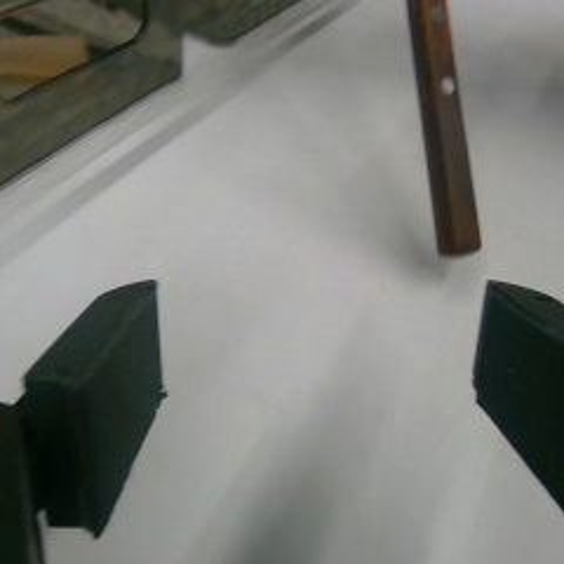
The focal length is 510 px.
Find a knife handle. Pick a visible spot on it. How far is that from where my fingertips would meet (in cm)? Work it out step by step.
Where the fingertips would meet: at (316, 316), depth ≈ 11.4 cm
Knife handle: at (450, 179), depth ≈ 17.8 cm
Forward = object depth - fingertip depth = 17.8 - 11.4 = 6.4 cm
Right of the fingertips ≈ 5.2 cm
Down from the fingertips ≈ -4.3 cm
Straight-line distance = √(forward² + right² + down²) = √(6.4² + 5.2² + (-4.3)²) = 9.3 cm
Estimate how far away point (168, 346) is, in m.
0.17
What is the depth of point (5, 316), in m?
0.16
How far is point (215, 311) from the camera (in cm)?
17.6
